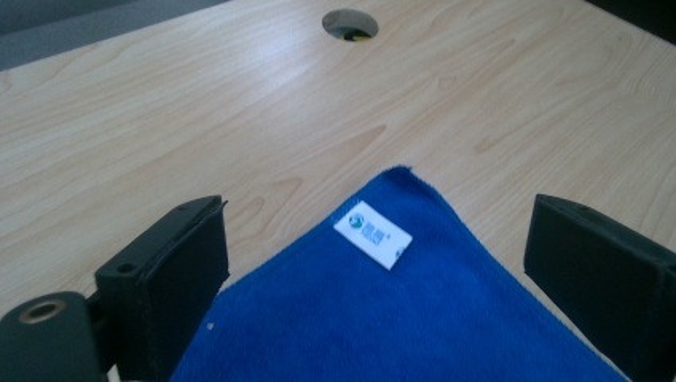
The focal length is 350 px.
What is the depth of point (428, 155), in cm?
22.6
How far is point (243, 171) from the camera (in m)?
0.204
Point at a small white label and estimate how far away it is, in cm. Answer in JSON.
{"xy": [378, 237], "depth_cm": 18.5}
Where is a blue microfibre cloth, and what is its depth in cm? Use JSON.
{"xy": [327, 317], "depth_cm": 16.2}
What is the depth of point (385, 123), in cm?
23.8
